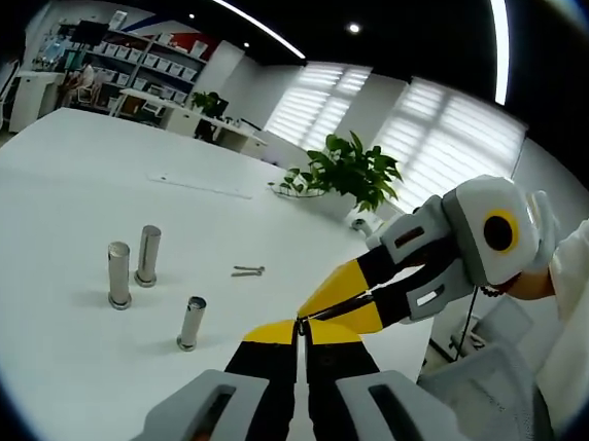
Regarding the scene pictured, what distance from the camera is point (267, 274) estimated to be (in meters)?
0.327

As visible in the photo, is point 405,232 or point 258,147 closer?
point 405,232

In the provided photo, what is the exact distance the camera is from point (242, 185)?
664mm

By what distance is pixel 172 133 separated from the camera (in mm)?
837

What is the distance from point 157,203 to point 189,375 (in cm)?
29.7

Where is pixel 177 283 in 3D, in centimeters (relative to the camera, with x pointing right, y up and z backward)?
(-13.3, -7.1, -21.5)

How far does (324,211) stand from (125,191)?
74.1cm

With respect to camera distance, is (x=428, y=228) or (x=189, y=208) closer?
(x=428, y=228)

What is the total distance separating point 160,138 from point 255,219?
1.840 ft

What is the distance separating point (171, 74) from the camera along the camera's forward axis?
11.548 feet

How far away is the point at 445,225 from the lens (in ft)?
0.428

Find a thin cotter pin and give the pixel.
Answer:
[303, 325]

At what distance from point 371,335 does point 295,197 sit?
0.636 metres

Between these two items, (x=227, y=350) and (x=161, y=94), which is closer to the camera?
(x=227, y=350)

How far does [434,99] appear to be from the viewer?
208.2cm

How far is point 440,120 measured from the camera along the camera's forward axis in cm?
203.6

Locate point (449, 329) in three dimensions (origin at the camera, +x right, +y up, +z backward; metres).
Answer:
(1.662, -1.162, -1.678)

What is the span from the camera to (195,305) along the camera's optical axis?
0.137m
